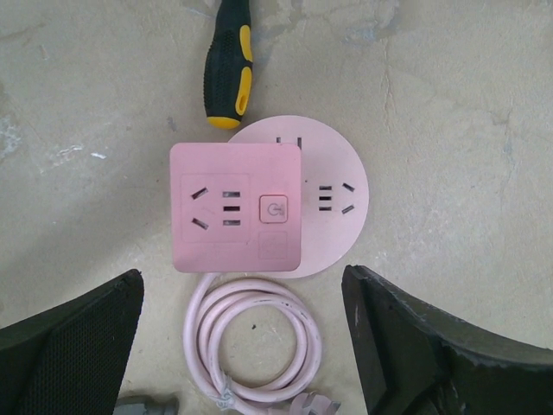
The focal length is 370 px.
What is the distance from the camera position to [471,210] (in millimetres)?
268

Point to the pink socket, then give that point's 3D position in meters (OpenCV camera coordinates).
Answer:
(236, 207), at (-0.018, 0.000, 0.162)

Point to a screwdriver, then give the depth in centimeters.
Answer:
[229, 60], 21.6 centimeters

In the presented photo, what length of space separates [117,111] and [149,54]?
4.3 cm

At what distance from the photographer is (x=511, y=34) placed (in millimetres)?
258

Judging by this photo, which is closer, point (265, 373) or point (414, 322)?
point (414, 322)

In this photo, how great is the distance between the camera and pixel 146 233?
0.250m

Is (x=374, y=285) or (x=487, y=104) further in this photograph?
(x=487, y=104)

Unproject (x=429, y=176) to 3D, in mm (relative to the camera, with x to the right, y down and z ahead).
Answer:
(107, -22, 263)

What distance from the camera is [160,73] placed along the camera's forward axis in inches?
9.49

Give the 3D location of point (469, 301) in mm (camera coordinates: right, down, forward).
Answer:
(142, 69, 274)

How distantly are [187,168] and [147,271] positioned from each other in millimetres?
123

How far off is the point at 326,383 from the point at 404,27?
25.6cm

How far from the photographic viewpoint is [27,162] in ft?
0.785

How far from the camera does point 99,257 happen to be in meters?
0.249

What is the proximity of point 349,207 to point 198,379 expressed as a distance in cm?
15.8

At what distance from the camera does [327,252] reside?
233 millimetres

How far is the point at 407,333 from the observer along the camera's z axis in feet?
0.290

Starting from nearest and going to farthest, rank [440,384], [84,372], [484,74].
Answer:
[440,384], [84,372], [484,74]
